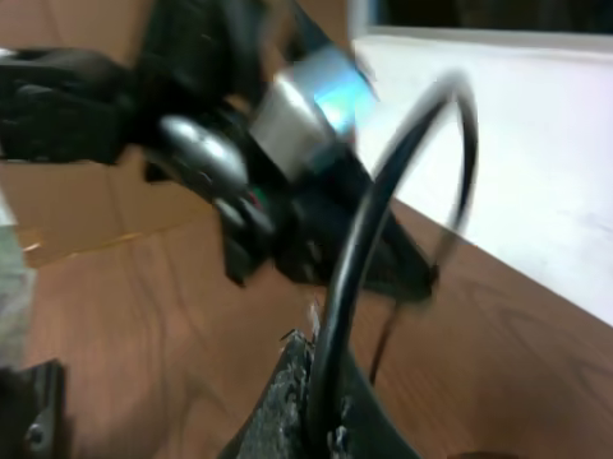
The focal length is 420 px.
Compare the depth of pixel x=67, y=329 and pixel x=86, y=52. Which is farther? pixel x=67, y=329
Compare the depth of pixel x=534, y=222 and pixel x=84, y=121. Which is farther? pixel x=534, y=222
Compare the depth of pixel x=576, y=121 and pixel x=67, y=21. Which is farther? pixel x=67, y=21
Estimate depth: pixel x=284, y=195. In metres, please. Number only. 0.207
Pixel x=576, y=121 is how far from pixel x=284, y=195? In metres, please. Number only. 0.535
